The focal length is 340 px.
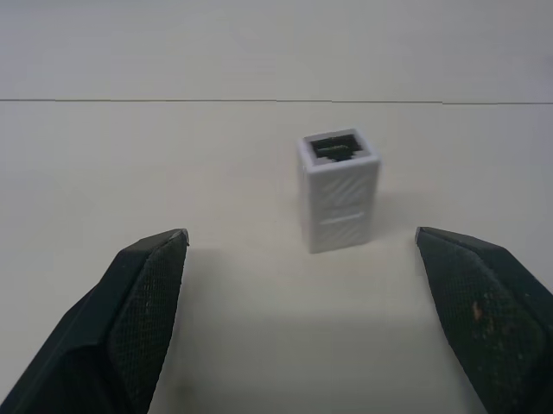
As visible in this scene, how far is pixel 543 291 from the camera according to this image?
62 mm

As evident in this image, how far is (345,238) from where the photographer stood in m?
0.112

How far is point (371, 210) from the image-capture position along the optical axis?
105 millimetres

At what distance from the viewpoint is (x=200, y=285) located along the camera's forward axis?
0.353 feet

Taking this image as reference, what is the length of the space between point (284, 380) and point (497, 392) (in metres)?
0.048

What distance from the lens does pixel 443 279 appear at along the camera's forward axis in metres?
0.084

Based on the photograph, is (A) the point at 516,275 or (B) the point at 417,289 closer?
(A) the point at 516,275

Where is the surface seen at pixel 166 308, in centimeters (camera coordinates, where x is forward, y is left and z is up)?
(8.0, 2.6, -2.4)

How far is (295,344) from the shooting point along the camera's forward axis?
0.310ft

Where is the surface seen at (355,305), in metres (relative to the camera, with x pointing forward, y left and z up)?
(0.102, -0.024, -0.029)

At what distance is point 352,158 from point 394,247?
3.9cm

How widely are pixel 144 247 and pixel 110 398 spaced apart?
0.100 ft

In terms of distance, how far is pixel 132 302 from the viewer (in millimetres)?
64

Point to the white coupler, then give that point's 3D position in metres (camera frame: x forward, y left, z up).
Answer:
(338,190), at (0.097, -0.017, 0.005)

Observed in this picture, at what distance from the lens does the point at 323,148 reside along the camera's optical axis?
0.098 m

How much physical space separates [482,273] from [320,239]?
50 millimetres

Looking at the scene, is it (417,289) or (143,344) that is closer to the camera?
(143,344)

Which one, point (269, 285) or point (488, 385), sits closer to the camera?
point (488, 385)
